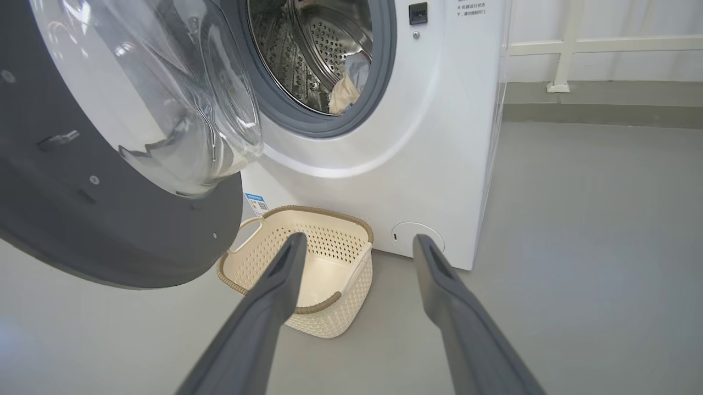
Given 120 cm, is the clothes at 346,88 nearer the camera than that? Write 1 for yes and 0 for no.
1
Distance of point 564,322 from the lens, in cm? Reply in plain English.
Measured from the camera, point 564,322 is 40.7 cm away.
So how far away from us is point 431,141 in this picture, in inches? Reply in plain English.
Relative to the camera, point 431,141 sits at a depth of 14.7 in.
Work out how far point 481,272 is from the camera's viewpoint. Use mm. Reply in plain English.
The range from the camera to point 481,272 is 509 mm.
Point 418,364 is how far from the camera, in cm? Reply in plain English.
In this image, the depth of point 418,364 is roughly 40.4 cm.
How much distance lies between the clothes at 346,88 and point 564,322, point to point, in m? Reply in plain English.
The vector from the clothes at 346,88 to point 564,322 has a length of 0.544 m.
